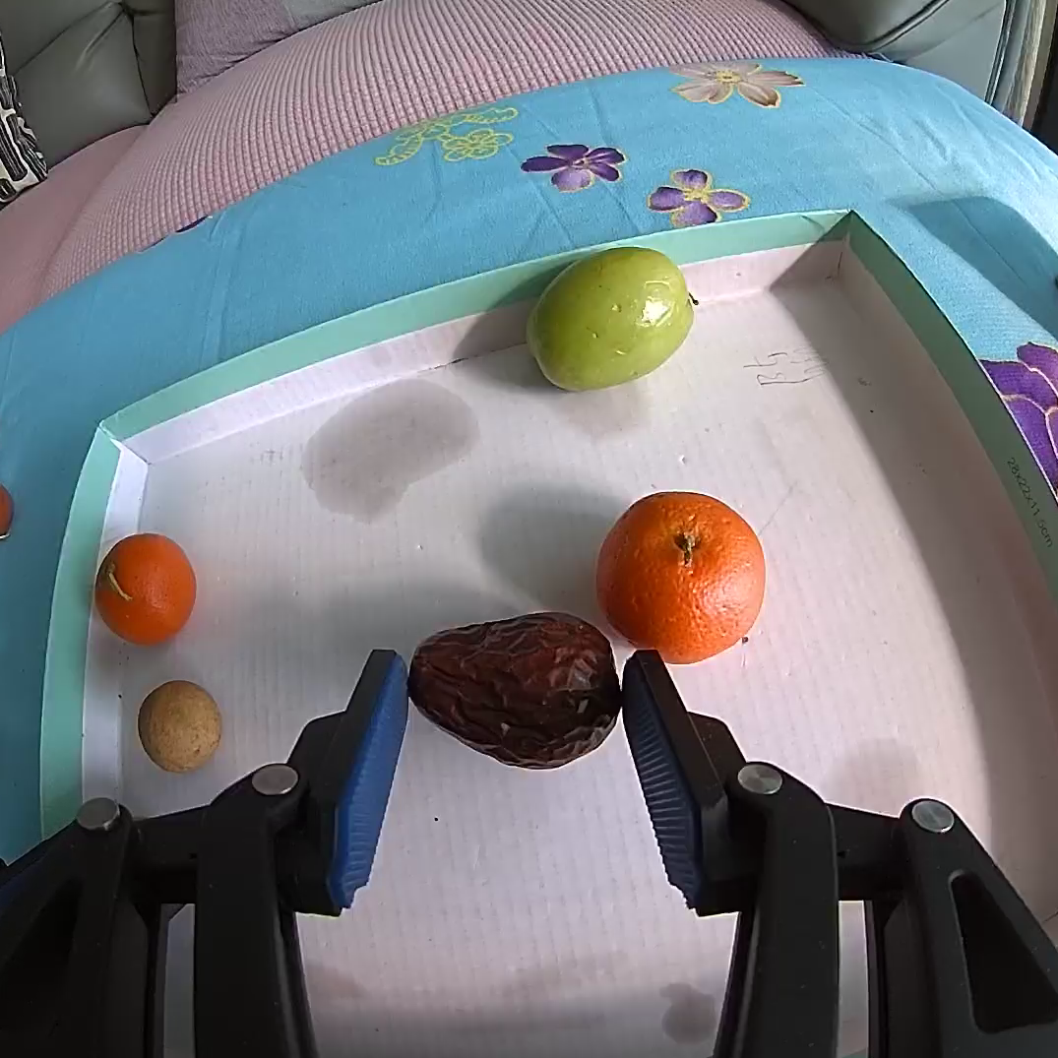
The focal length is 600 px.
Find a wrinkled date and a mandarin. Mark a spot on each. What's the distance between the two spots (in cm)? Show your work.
Wrinkled date: pixel (516, 690), depth ≈ 11.6 cm
Mandarin: pixel (681, 576), depth ≈ 12.0 cm
Offset across the image ≈ 4.0 cm
Depth offset = 12.0 - 11.6 = 0.4 cm
Distance = √(offset across the image² + depth offset²) = √(4.0² + 0.4²) = 4.0 cm
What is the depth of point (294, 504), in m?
0.189
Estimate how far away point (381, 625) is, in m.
0.163
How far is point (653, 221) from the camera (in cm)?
21.9
